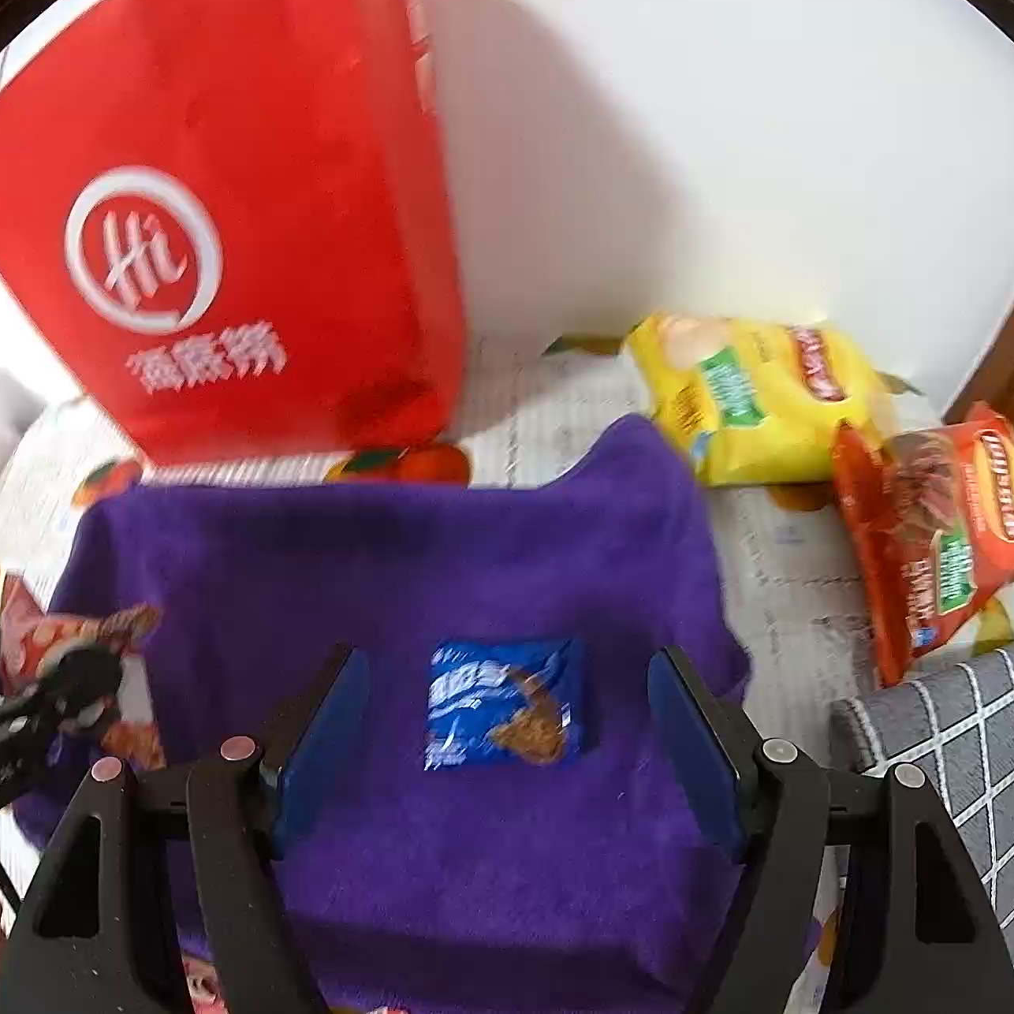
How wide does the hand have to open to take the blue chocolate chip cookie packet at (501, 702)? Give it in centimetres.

5.8 centimetres

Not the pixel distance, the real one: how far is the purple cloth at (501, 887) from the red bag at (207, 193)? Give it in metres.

0.271 metres

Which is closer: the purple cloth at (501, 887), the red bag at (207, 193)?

The red bag

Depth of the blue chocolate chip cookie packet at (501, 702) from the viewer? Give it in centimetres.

17.0 centimetres

